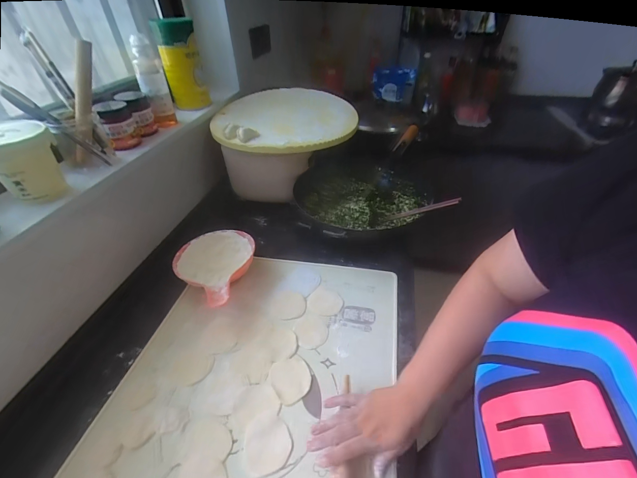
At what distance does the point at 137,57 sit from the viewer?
0.675 m

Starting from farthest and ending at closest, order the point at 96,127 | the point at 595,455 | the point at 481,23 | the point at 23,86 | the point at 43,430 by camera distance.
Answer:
the point at 481,23
the point at 23,86
the point at 96,127
the point at 43,430
the point at 595,455

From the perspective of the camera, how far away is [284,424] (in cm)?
44.4

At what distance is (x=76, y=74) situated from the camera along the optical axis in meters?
0.533

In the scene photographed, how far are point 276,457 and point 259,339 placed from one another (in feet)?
0.618

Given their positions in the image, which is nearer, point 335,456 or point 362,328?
point 335,456

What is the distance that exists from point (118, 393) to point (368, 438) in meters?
0.392

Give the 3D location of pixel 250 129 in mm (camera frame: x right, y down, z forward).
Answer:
(-167, -270, 754)

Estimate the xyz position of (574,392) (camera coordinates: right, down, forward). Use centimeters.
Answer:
(14.3, 8.6, 17.0)

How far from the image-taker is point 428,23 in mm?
1383

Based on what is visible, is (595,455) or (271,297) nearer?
(595,455)

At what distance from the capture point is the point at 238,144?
717mm

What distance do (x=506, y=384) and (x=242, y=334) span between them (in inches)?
17.84

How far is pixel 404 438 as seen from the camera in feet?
1.251

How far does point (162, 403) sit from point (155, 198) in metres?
0.568

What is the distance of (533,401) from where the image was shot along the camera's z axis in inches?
7.28

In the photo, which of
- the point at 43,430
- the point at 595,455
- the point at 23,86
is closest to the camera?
the point at 595,455

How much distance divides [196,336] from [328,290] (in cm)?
26.5

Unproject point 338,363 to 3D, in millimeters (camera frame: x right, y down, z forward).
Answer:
(34, 210, 513)

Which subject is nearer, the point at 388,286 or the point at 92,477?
the point at 92,477

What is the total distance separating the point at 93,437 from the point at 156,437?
0.088m

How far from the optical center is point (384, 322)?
1.858ft

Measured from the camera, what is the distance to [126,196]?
32.13 inches
